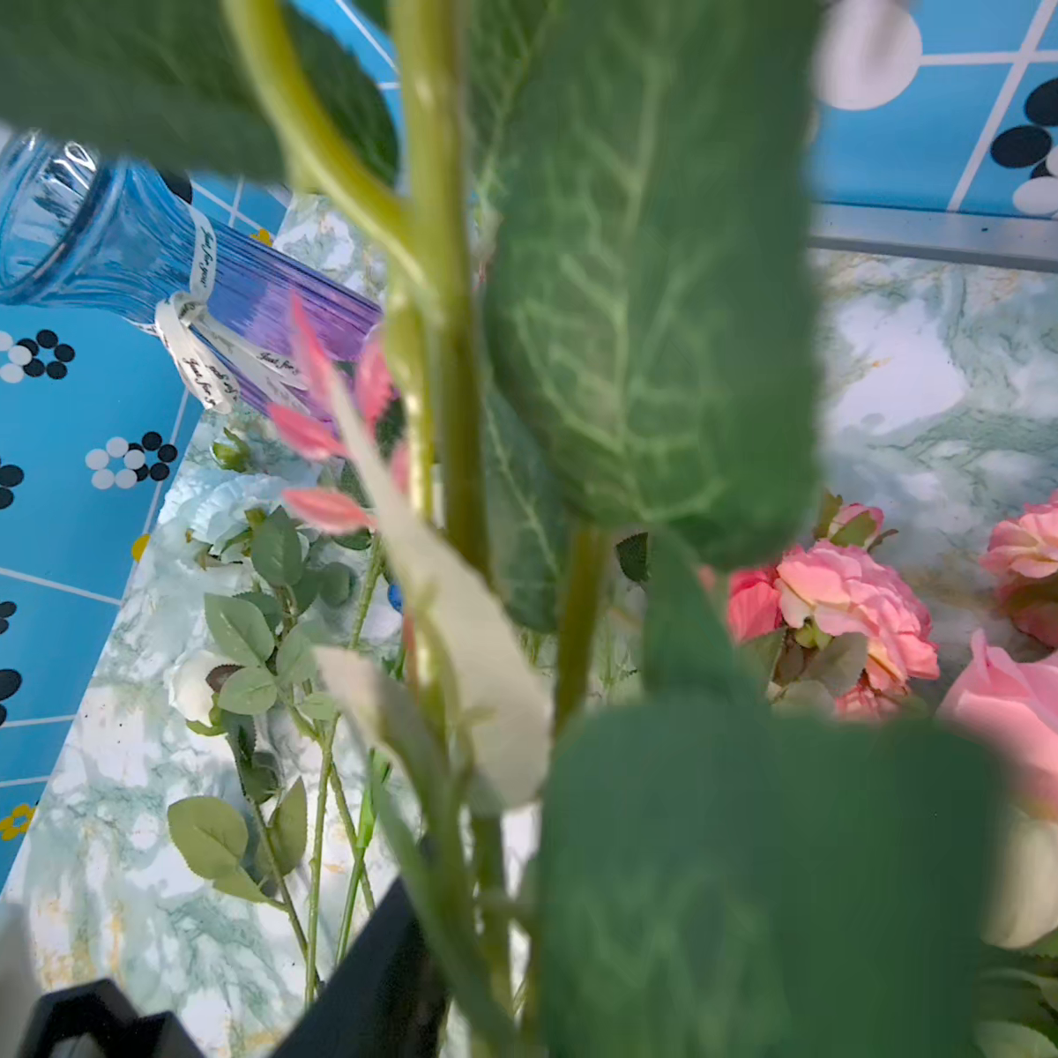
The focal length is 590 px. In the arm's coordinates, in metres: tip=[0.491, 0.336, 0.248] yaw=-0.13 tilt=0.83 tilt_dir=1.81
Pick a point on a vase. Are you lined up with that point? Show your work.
Vase: at (84, 233)
Where the gripper would land if lowered vertically: (564, 854)
Gap right in the image: about -0.222 m
Gap up in the image: about 0.196 m
Image right, in the arm's axes = (cos(yaw), sin(yaw)) = (cos(-0.13), sin(-0.13)) = (0.992, -0.130)
Image up, in the arm's axes = (-sin(yaw), cos(yaw)) = (0.130, 0.992)
Move = gap right * image right + gap up * image up = -0.222 * (0.992, -0.130) + 0.196 * (0.130, 0.992) = (-0.195, 0.223) m
Goal = tip + move = (0.491, 0.336) + (-0.195, 0.223) = (0.296, 0.559) m
Distance to move = sqrt((-0.195)^2 + 0.223^2) = 0.296 m
Lined up (within 0.02 m)? 0.296 >= 0.02, so no
